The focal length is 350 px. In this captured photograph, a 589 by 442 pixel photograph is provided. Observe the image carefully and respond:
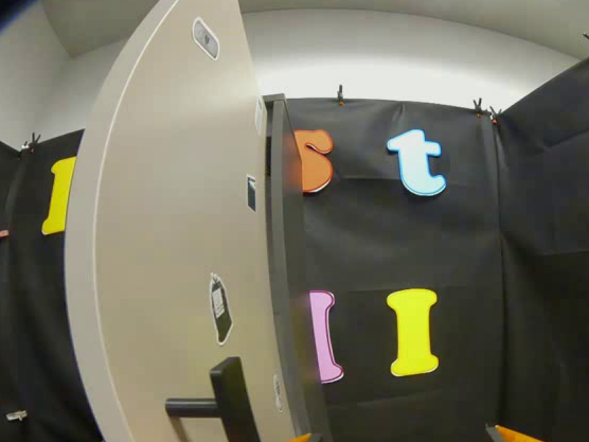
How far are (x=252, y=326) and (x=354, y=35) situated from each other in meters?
1.36

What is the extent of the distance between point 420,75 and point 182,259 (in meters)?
1.24

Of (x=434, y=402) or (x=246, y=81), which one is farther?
(x=434, y=402)

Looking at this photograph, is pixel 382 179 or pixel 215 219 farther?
pixel 382 179

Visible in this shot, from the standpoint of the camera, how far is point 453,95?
1076mm

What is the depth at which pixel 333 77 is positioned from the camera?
3.686ft

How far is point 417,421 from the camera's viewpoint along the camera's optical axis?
790mm

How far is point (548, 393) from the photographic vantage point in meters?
0.59

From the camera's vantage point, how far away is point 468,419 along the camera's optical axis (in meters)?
0.77

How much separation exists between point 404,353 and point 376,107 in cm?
86.0

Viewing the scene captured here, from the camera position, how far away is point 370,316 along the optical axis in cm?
87.2

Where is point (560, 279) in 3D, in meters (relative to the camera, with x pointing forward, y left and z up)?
(0.633, -0.642, -0.140)

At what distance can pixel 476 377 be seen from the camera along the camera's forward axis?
80.7 cm

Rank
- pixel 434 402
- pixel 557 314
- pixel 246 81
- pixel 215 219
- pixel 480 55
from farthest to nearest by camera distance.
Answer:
pixel 480 55
pixel 434 402
pixel 557 314
pixel 246 81
pixel 215 219

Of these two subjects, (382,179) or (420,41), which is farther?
(420,41)

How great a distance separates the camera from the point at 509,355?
785mm

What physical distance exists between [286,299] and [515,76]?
1.43m

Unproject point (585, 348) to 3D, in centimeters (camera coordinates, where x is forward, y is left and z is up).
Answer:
(50.9, -64.8, -30.9)

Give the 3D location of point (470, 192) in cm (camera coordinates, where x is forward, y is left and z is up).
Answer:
(93.9, -52.7, 11.6)

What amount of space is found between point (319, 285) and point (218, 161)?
695 mm

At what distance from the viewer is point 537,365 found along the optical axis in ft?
2.16

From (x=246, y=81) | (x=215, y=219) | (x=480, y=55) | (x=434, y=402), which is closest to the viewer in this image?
(x=215, y=219)

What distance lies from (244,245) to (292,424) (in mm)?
256
